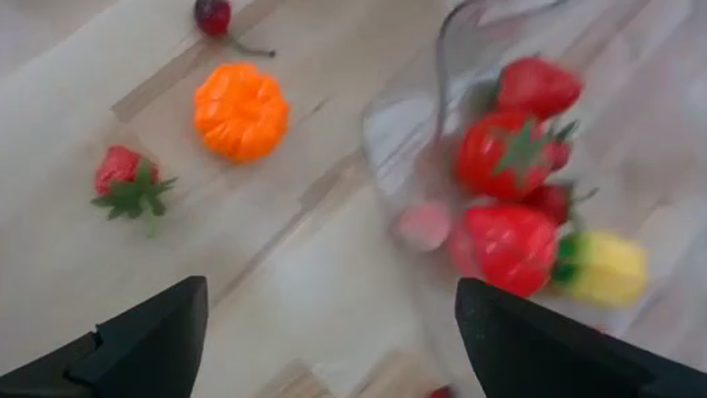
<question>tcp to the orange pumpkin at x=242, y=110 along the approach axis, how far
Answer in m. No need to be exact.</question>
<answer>0.14</answer>
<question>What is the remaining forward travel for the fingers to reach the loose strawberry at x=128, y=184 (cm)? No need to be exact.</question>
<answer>11</answer>
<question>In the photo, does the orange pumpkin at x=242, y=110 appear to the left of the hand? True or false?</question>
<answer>True</answer>
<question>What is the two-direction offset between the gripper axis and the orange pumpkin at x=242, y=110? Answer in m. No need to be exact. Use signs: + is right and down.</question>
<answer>(-0.04, -0.03)</answer>
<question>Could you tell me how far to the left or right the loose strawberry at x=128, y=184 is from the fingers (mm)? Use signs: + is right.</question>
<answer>-93</answer>
